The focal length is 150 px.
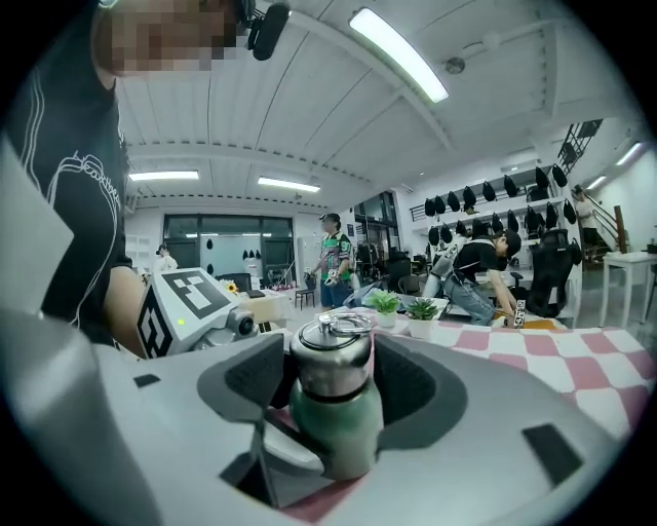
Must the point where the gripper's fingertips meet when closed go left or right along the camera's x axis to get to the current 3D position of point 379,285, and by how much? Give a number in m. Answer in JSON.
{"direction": "right", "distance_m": 0.322}

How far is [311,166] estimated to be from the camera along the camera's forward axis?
251.8 cm

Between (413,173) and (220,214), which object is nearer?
(413,173)

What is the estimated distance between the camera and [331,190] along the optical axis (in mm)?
3611

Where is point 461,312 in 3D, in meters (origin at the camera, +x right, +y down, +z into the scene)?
(1.741, 0.682, 1.595)

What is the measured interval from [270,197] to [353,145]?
244.9 cm

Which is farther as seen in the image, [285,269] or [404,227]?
[404,227]

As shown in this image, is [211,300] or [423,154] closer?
[211,300]

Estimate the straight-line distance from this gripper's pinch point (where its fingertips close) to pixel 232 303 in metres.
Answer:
0.10

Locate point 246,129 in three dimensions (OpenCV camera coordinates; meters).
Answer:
(-1.073, -1.731, 1.547)

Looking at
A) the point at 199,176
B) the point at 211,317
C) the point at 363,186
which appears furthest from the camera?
the point at 363,186

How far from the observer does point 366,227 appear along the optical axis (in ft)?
17.20

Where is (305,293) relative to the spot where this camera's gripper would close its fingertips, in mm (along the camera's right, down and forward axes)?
(-512, 700, 3389)

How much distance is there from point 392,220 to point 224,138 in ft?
17.07

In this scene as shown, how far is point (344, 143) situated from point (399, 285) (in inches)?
94.99

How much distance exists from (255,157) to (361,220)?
12.941 ft

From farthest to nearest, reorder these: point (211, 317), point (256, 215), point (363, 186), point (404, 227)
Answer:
point (404, 227) > point (256, 215) > point (363, 186) > point (211, 317)

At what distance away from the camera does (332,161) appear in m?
2.53

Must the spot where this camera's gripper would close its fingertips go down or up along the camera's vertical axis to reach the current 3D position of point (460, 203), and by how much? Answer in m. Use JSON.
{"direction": "up", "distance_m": 0.814}

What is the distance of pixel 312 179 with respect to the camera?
305.5cm

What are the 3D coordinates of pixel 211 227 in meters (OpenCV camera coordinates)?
(-2.943, -0.840, 3.355)

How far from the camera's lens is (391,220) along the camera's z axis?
5.15m

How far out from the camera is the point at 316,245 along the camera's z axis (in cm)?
406.2

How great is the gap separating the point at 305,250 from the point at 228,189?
2303 mm

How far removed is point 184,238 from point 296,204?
310.2 centimetres

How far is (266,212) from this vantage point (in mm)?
3917

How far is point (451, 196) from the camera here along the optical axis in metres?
1.63
